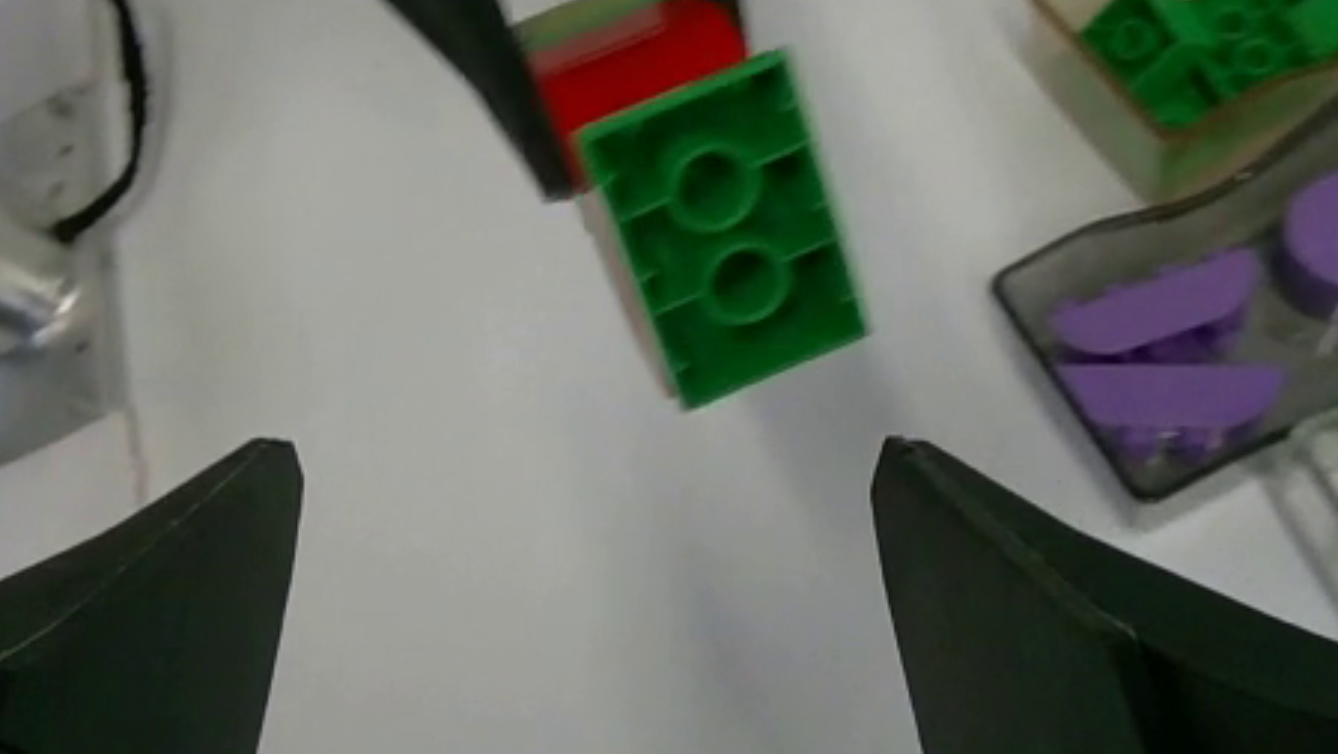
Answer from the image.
How far into the scene is the dark green lego at column 707, row 171, counting from the camera? Reply in plain English.
Answer:
From the viewpoint of this photo, the dark green lego at column 707, row 171 is 6.8in away.
In the real world, how wide is the dark green lego at column 707, row 171? Reply in plain English.
Answer:
The estimated width of the dark green lego at column 707, row 171 is 1.2in.
Along whichever side is longest, how long is the dark green lego at column 707, row 171? Reply in plain English.
Answer:
Taking its longest dimension, the dark green lego at column 707, row 171 measures about 1.8in.
